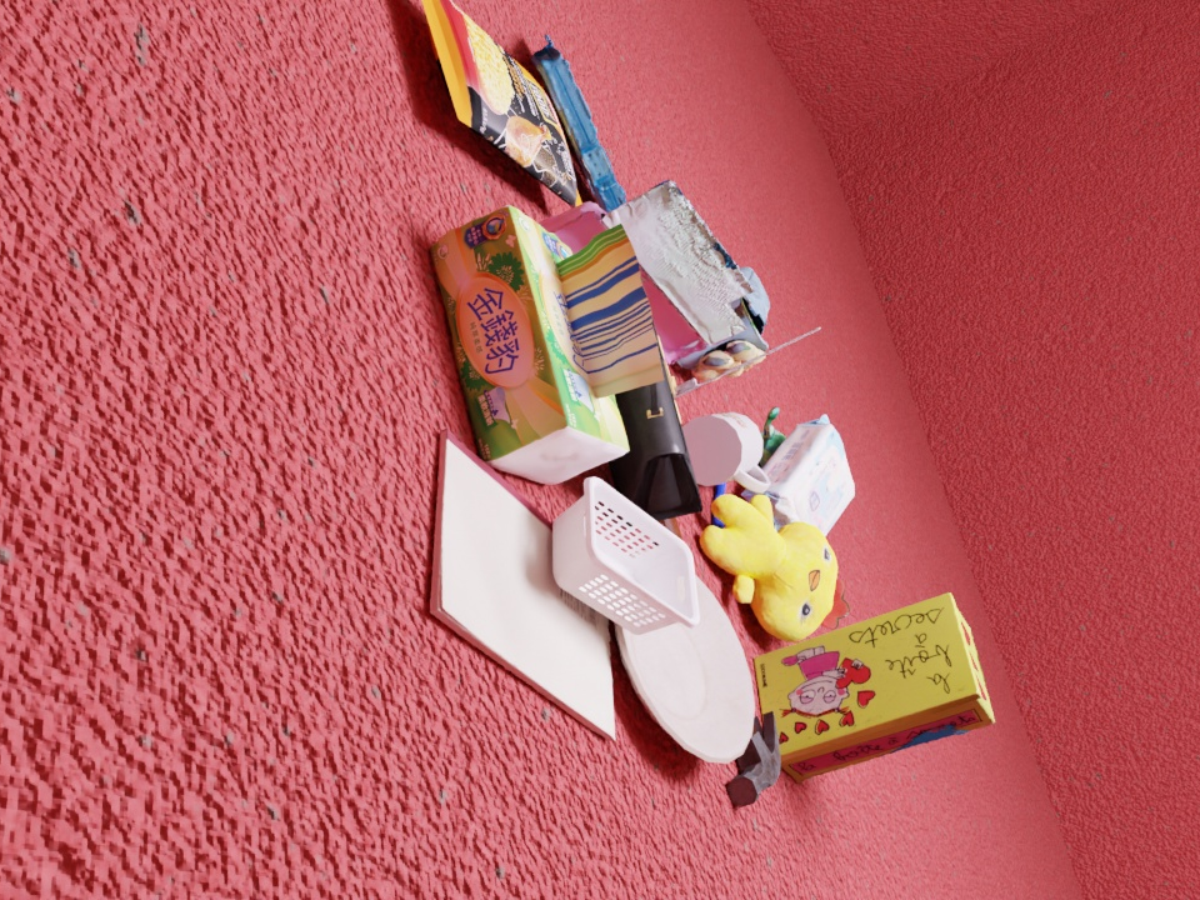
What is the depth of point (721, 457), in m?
1.207
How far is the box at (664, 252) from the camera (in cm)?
110.9
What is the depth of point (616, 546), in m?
0.848
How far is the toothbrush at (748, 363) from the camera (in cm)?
126.9
